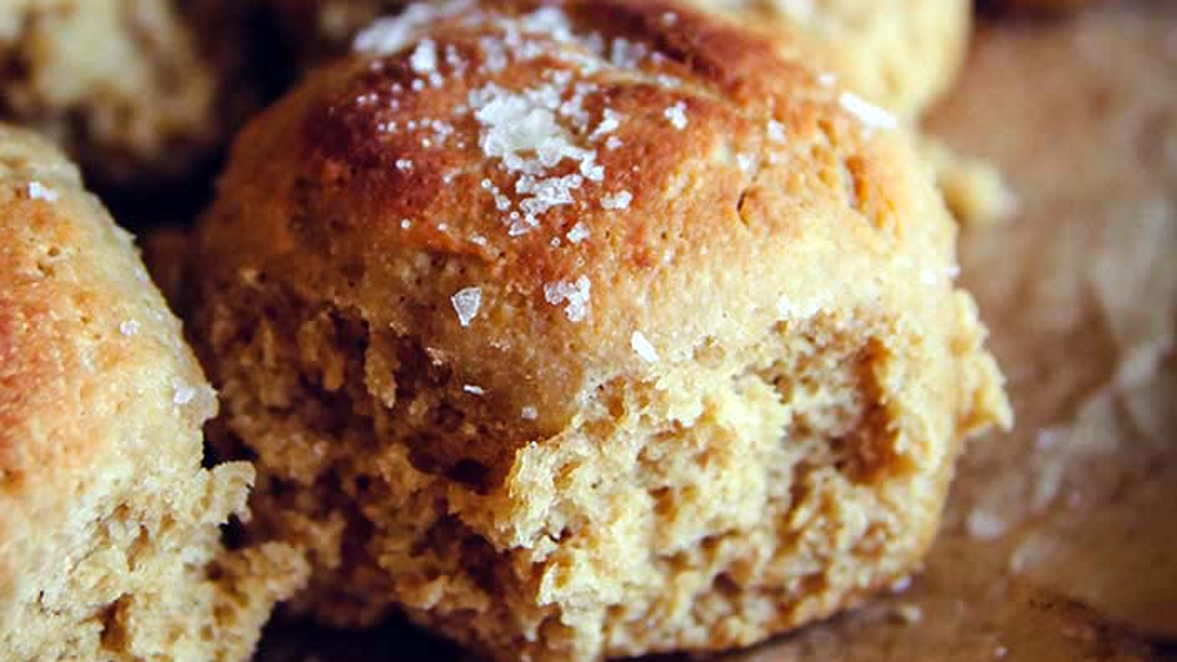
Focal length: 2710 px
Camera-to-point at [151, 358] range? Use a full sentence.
Measured from the camera, the point at [151, 358] is 0.226 metres away.
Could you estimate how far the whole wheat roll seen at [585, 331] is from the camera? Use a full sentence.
The camera's distance to the whole wheat roll seen at [585, 331] comes out to 0.221 metres.
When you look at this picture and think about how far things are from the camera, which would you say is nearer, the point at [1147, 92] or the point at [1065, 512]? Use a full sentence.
In the comparison between the point at [1147, 92] and the point at [1065, 512], the closer to the camera is the point at [1065, 512].
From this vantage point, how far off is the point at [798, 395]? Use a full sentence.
The camera is separated from the point at [798, 395] by 0.232 metres.
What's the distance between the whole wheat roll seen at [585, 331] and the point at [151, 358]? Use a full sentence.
The distance separating the whole wheat roll seen at [585, 331] and the point at [151, 358] is roughly 0.037 metres.
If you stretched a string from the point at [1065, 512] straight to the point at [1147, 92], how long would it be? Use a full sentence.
Between the point at [1065, 512] and the point at [1147, 92], the distance is 0.064 metres.
